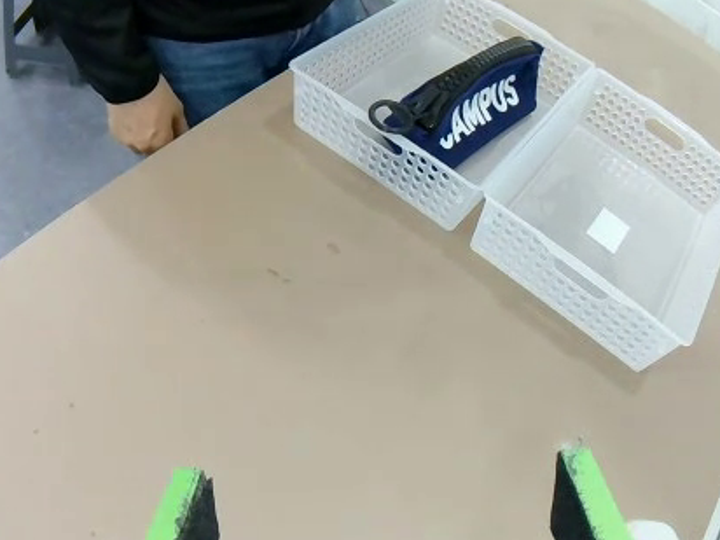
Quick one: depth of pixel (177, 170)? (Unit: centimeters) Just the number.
55.1

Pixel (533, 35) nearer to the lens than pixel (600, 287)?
No.

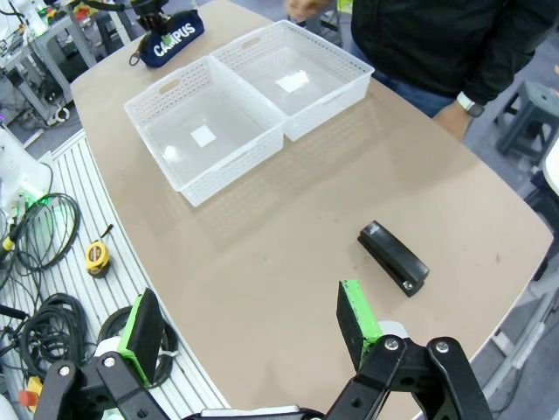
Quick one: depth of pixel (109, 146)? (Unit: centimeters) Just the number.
62.3

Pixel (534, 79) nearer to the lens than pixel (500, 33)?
No.

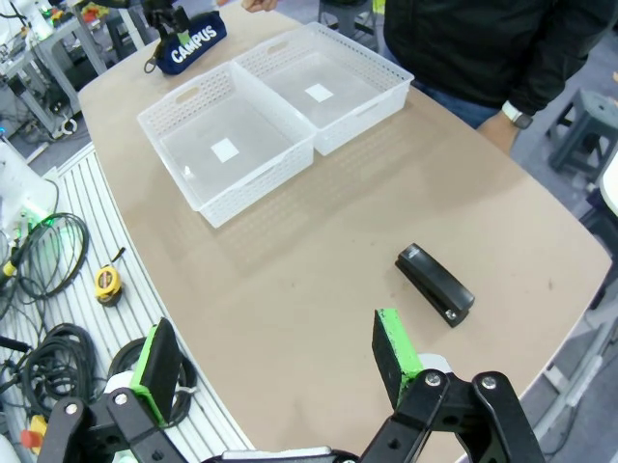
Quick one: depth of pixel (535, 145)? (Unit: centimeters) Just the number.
165.6

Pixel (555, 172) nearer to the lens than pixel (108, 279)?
No.

